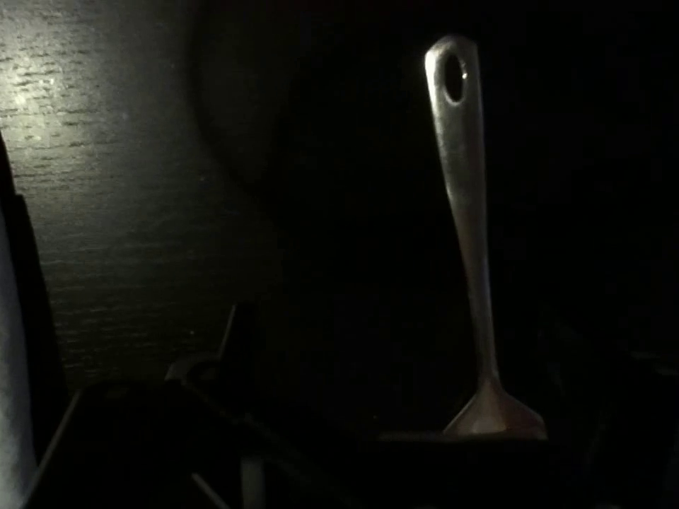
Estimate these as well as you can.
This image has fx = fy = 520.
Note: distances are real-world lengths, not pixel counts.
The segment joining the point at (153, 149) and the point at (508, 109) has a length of 14 cm.
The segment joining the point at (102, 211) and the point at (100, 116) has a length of 4 cm.
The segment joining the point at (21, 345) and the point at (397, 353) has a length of 17 cm.
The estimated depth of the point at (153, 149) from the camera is 20 cm.
